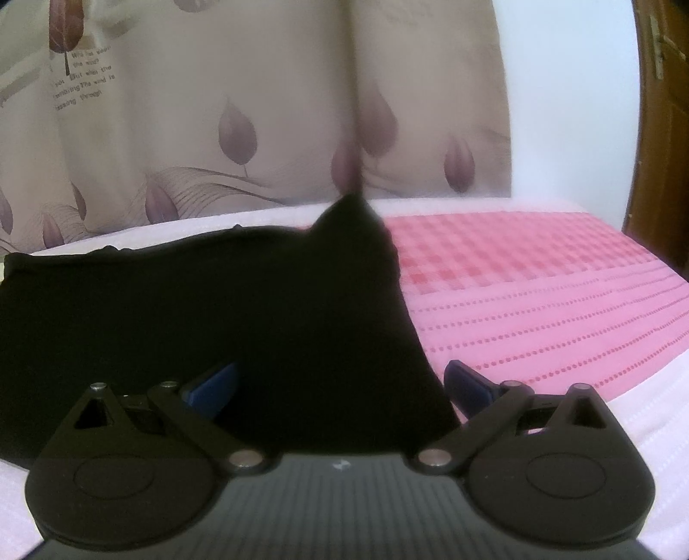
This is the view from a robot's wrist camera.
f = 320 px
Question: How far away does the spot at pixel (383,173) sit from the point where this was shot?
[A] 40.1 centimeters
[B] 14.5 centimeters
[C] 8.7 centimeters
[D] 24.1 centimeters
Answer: [A] 40.1 centimeters

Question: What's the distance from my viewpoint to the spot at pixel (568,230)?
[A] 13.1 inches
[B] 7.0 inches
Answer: [A] 13.1 inches

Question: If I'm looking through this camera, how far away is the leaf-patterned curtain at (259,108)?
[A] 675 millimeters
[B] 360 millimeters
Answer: [B] 360 millimeters

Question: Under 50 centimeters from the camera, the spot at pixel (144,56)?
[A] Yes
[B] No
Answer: [A] Yes

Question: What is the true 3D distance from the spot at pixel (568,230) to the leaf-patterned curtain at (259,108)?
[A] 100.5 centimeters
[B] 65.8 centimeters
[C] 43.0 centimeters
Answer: [C] 43.0 centimeters

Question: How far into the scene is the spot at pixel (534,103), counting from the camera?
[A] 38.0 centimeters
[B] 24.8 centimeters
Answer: [A] 38.0 centimeters

